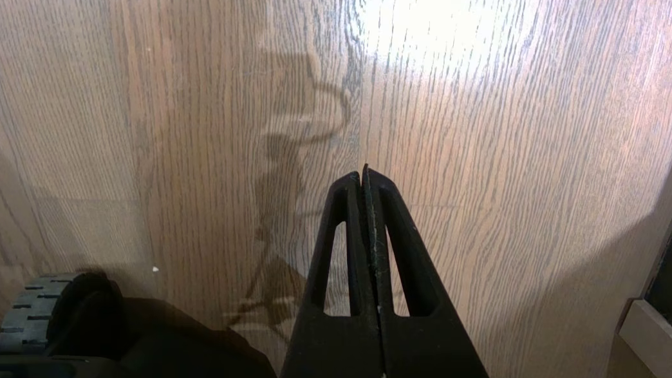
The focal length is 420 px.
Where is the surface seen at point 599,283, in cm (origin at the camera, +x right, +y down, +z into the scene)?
(33.0, 11.9, 51.9)

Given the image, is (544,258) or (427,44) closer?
(427,44)

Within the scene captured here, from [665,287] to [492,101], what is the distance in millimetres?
319

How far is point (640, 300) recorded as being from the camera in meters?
0.518

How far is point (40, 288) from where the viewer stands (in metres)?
0.427

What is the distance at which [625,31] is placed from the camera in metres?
0.409

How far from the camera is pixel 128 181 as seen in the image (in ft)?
1.527

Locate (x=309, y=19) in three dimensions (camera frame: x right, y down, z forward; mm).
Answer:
(-27, -165, 405)

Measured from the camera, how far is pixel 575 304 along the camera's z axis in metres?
0.531

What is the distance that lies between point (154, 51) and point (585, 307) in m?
0.594

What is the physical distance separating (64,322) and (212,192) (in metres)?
0.207

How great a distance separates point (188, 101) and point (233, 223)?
14.7cm

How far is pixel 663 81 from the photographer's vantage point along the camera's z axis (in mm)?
425

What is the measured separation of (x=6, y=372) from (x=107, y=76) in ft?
0.948

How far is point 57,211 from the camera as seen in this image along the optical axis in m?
0.479

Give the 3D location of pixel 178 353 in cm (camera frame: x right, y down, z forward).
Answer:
(-18.8, 19.5, 47.7)

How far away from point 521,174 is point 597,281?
0.612 feet

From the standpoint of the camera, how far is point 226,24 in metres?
0.405

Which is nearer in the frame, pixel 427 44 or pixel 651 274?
pixel 427 44

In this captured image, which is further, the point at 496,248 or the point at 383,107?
the point at 496,248

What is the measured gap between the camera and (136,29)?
0.405m
